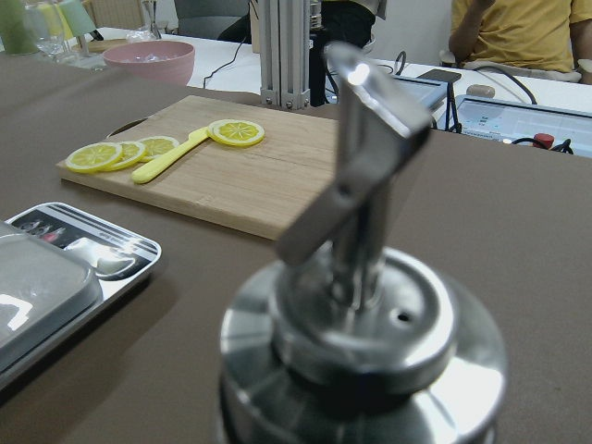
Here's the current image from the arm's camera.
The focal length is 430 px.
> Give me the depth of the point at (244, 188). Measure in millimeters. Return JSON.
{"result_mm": 407}
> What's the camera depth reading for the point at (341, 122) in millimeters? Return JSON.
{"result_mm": 126}
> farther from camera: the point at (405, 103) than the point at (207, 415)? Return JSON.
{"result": false}
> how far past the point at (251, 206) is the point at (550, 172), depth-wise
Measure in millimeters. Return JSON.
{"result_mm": 82}
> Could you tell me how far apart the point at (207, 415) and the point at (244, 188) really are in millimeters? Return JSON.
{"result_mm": 219}
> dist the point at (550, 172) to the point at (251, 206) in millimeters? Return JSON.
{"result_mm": 329}
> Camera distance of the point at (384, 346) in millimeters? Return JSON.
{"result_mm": 136}
